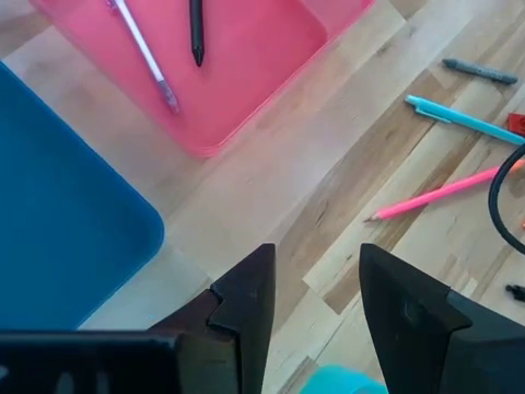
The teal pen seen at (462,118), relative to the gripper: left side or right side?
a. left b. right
b
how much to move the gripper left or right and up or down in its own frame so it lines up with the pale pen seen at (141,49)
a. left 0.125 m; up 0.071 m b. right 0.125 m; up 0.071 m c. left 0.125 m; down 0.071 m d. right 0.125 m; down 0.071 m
a
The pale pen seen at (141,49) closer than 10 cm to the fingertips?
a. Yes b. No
b
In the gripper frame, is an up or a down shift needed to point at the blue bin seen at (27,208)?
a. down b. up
a
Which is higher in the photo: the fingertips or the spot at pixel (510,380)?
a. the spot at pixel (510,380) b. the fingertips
b
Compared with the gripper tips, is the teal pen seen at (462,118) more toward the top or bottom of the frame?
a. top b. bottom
a
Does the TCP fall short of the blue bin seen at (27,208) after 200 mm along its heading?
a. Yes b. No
b
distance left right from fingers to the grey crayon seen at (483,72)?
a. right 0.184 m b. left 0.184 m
a
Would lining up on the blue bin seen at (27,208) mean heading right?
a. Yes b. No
b
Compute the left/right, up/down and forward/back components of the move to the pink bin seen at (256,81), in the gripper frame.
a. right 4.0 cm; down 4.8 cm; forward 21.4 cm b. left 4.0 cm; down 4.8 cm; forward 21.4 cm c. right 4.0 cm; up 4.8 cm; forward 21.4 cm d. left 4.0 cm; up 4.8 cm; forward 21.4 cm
d
